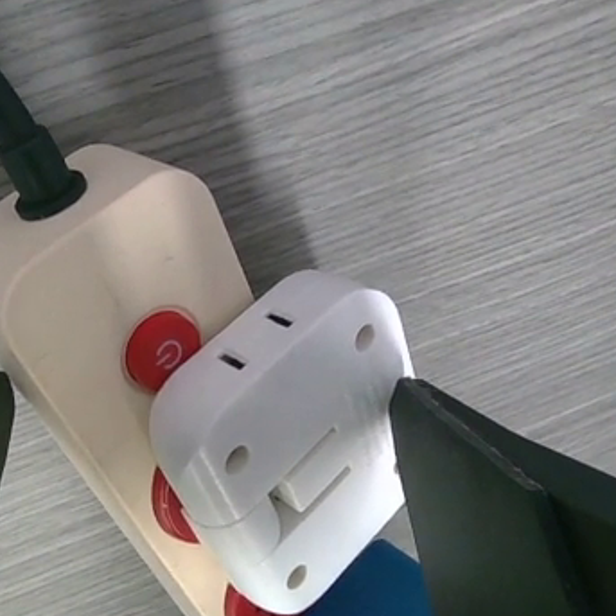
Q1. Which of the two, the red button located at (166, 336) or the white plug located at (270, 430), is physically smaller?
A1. the red button

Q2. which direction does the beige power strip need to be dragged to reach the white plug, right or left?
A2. right

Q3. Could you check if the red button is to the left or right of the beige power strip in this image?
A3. right

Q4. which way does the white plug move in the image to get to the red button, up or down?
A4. up

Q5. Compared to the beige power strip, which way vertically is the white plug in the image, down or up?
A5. down

